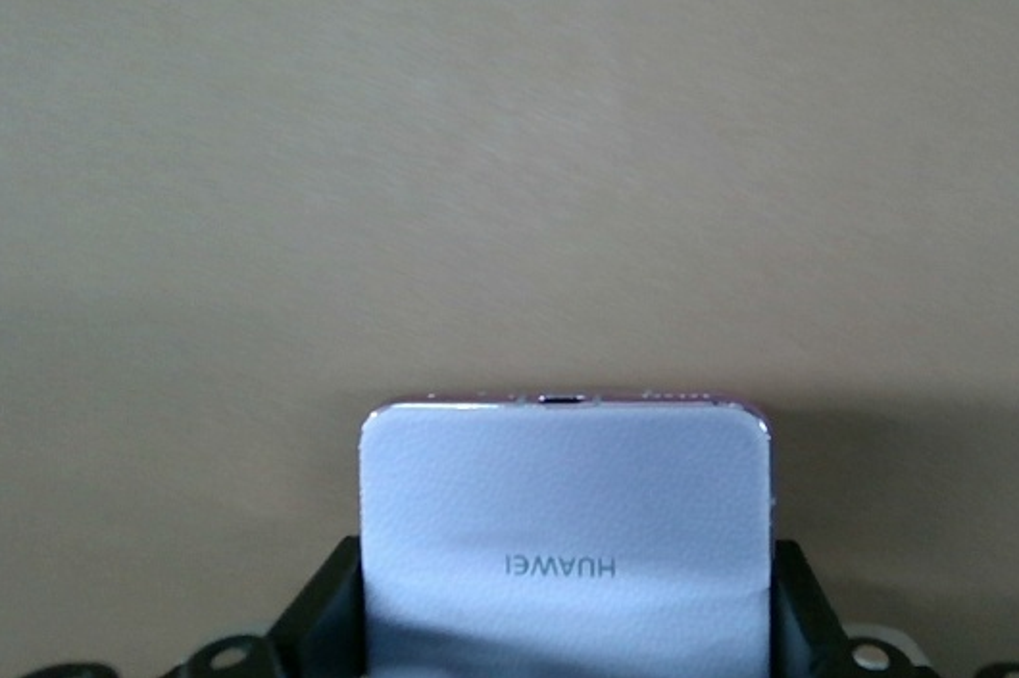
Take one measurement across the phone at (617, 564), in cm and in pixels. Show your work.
Actual size ≈ 7.1 cm
Edge pixels: (362, 564), (770, 564)
Apparent size = 770 - 362 = 408 px
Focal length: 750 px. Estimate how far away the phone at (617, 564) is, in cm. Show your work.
Depth = focal length * actual size / apparent size = 750 * 7.1 / 408 = 13.1 cm
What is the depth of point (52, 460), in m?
0.17
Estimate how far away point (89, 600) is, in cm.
17.1
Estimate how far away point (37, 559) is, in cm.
17.1
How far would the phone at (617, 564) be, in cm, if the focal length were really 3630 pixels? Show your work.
Depth = focal length * actual size / apparent size = 3630 * 7.1 / 408 = 63.2 cm
